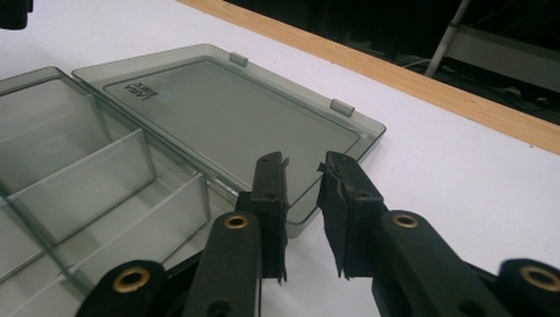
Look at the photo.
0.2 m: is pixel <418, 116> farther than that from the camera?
Yes.
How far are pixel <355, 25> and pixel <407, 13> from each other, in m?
About 0.316 m.
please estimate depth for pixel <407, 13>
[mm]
About 1694 mm.
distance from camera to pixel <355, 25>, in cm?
About 187.4 cm.
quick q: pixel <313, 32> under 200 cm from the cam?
Yes.
